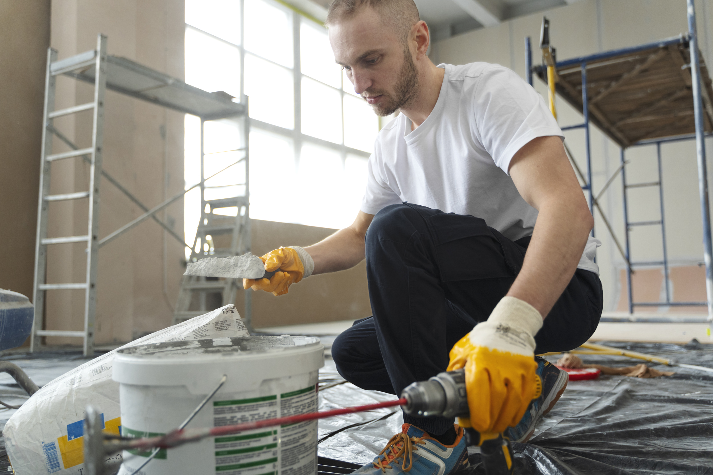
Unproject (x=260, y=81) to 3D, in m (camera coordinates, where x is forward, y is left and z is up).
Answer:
(5.25, 0.99, 1.60)

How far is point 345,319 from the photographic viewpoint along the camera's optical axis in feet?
19.7

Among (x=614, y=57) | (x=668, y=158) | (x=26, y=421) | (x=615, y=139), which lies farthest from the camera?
(x=668, y=158)

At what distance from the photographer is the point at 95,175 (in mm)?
2957

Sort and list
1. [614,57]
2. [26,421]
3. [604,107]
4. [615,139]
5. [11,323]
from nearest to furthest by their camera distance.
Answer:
[26,421] → [11,323] → [614,57] → [604,107] → [615,139]

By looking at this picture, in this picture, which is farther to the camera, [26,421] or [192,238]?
[192,238]

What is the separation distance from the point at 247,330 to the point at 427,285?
0.38 meters

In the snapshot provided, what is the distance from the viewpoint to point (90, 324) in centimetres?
285

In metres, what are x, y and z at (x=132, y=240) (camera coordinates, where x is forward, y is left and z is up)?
(3.81, 1.67, -0.02)

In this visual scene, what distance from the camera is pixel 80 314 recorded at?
3389mm

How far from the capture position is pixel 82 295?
340 centimetres

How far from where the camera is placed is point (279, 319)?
5.06 m

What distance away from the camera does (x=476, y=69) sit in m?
1.21

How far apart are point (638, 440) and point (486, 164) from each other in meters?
0.70

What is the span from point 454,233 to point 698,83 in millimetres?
2887

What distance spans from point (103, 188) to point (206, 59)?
5.60ft

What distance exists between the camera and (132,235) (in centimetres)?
380

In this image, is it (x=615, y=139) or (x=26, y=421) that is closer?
(x=26, y=421)

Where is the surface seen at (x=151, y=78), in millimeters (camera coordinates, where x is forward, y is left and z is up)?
(3305, 1322, 1030)

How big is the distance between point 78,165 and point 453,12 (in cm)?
591

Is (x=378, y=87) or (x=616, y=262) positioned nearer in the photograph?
(x=378, y=87)

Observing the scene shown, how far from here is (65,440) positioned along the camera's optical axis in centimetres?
90

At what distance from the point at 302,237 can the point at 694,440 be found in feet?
14.9
